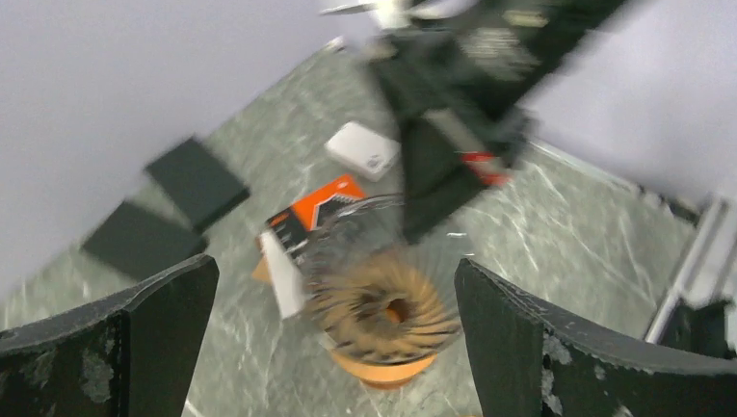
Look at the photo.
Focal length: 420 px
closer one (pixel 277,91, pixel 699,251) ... pixel 699,251
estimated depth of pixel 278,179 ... 26 in
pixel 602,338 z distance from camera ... 3 in
